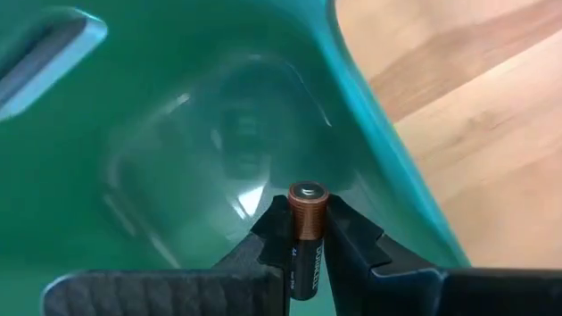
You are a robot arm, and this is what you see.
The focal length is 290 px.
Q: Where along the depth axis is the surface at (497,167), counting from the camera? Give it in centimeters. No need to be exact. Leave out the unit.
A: 12
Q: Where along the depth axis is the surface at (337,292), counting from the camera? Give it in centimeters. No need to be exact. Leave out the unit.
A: 8
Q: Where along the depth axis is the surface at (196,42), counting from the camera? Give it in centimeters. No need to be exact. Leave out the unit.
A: 12
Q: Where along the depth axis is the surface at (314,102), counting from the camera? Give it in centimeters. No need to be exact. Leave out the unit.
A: 13
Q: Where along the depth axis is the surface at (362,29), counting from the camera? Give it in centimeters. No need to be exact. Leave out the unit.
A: 11
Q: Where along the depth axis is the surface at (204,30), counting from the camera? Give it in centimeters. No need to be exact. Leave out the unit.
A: 12
